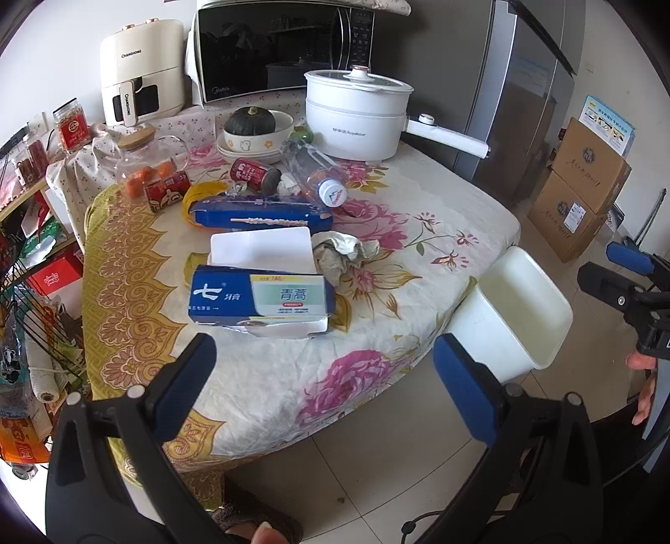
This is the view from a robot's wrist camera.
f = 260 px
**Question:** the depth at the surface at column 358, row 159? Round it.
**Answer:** 50 centimetres

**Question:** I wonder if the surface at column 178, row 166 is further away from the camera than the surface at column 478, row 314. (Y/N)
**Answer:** Y

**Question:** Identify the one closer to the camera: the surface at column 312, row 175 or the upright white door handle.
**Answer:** can't see any upright white door handle

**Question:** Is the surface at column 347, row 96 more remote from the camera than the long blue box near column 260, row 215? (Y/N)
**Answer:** Y

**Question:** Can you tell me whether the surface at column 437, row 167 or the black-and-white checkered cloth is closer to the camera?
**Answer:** not in this picture

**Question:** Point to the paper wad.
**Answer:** column 341, row 250

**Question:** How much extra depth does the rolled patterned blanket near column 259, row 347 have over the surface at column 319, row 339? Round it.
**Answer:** not in frame

